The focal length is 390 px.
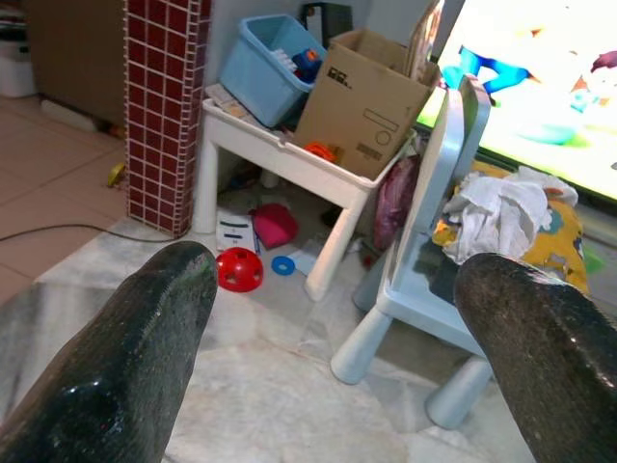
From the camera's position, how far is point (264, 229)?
3.988 ft

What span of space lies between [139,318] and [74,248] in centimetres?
115.2

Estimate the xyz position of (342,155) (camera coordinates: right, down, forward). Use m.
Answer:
(0.078, -0.196, 1.017)

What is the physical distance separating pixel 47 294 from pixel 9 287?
0.085 m

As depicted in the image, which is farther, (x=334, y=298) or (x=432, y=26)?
(x=334, y=298)

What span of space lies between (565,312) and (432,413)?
3.316 ft

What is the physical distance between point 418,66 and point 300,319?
2.329 feet

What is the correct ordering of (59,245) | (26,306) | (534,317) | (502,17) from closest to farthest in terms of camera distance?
1. (534,317)
2. (26,306)
3. (59,245)
4. (502,17)

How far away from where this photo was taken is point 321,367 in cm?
99.2

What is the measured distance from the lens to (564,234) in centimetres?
77.6

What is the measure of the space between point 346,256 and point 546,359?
1.261 m

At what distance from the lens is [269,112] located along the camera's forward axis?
1032mm

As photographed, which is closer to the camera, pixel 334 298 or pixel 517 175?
pixel 517 175

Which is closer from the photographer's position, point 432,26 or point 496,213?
point 496,213

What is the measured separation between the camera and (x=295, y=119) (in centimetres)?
109.3

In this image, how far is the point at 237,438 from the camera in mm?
818

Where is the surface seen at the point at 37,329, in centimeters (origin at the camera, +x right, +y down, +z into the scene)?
(-60.8, 21.5, 86.2)

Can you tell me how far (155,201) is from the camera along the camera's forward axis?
111.0 cm

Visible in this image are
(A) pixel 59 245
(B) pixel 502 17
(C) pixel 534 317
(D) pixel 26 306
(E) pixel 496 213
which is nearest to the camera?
(C) pixel 534 317

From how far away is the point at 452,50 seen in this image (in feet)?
4.333

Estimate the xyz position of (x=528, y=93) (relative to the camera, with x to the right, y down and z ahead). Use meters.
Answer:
(0.734, -0.471, 1.328)

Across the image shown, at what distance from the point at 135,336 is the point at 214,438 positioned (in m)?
0.865

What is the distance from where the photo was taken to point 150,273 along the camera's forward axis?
0.077 metres
